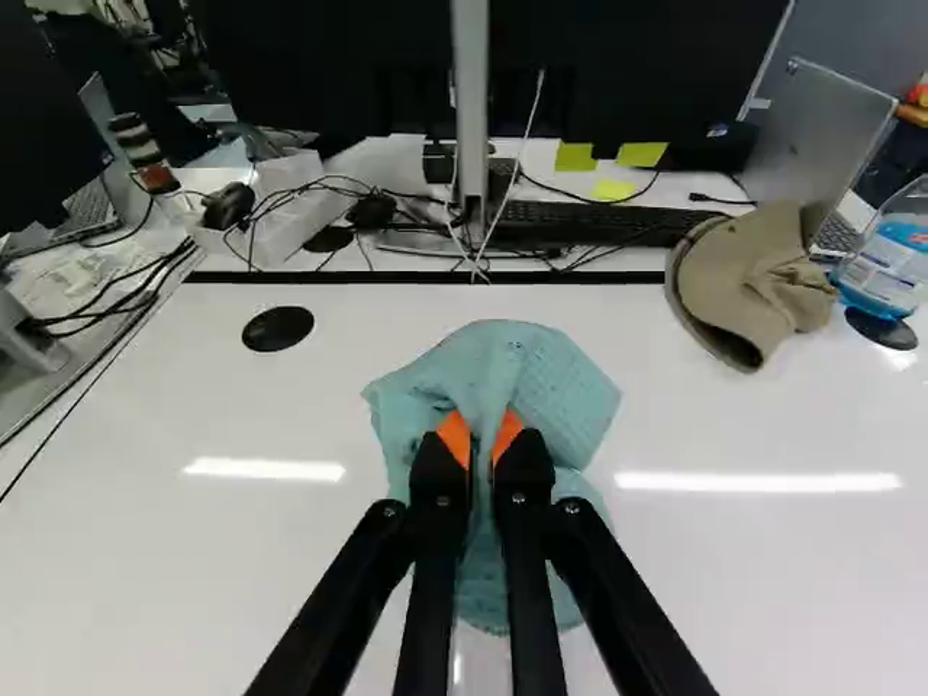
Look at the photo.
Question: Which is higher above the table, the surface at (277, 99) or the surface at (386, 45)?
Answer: The surface at (386, 45).

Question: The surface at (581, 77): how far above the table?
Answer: About 22.6 cm.

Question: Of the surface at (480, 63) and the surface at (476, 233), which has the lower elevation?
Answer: The surface at (476, 233).

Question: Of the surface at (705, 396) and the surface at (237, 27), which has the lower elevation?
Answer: The surface at (705, 396).

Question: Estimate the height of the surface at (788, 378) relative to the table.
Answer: About 0.0 cm.

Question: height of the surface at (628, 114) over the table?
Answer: About 18.3 cm.

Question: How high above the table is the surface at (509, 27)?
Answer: About 27.6 cm.

